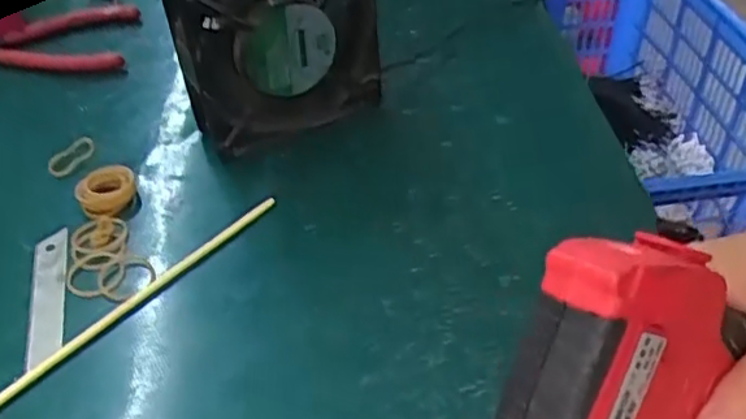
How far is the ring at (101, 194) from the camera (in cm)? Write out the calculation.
Opposite edges: (74, 191), (136, 191)
Actual size ≈ 3.8 cm
Size in pixels = 136 − 74 = 62 px
Focal length ≈ 740 px
Distance = focal length × actual size / size in pixels = 740 × 3.8 / 62 = 45.4 cm
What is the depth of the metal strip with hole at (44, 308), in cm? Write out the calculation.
Opposite edges: (53, 233), (43, 361)
Actual size ≈ 6.9 cm
Size in pixels = √((53 − 43)² + (361 − 233)²) = 128 px
Distance = focal length × actual size / size in pixels = 740 × 6.9 / 128 = 39.9 cm
